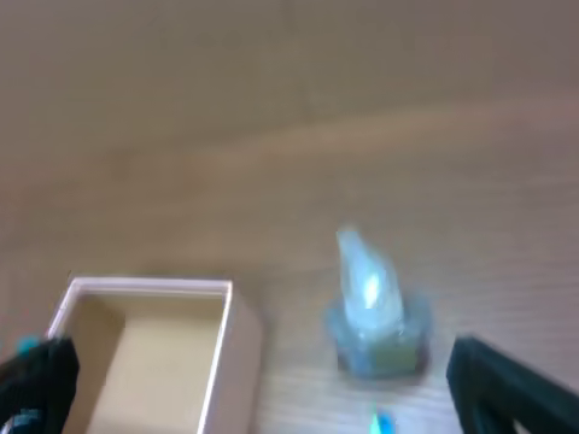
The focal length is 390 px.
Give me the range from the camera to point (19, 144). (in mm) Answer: 683 mm.
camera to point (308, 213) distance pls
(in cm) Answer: 51.3 cm.
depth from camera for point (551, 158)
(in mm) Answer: 478 mm.
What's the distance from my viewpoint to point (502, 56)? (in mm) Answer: 500 mm.
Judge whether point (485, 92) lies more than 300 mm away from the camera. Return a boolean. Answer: True
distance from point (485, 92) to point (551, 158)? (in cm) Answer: 12.6 cm.
